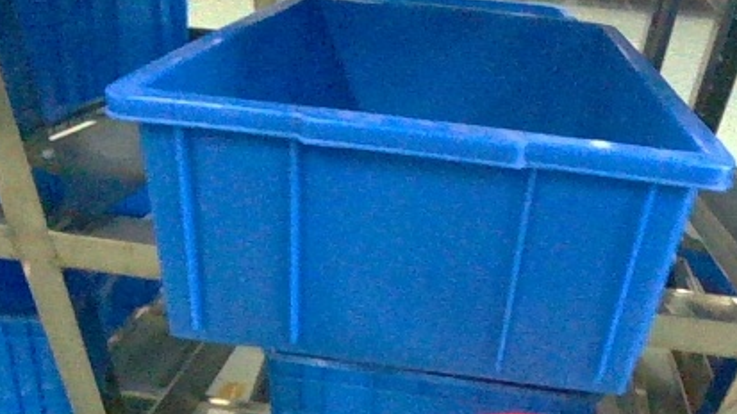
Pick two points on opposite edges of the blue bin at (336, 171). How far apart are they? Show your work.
Actual size ≈ 32.4 cm
Edges: (143, 145), (688, 219)
Size in pixels = √((688 - 143)² + (219 - 145)²) = 550 px
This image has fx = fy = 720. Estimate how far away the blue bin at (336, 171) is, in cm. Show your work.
Distance from the camera = focal length × actual size / size in pixels = 720 × 32.4 / 550 = 42.4 cm
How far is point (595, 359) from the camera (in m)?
0.466
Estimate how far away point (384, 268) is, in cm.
44.6
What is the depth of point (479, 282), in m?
0.443
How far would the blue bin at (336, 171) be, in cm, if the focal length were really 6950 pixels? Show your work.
Distance from the camera = focal length × actual size / size in pixels = 6950 × 32.4 / 550 = 409.4 cm
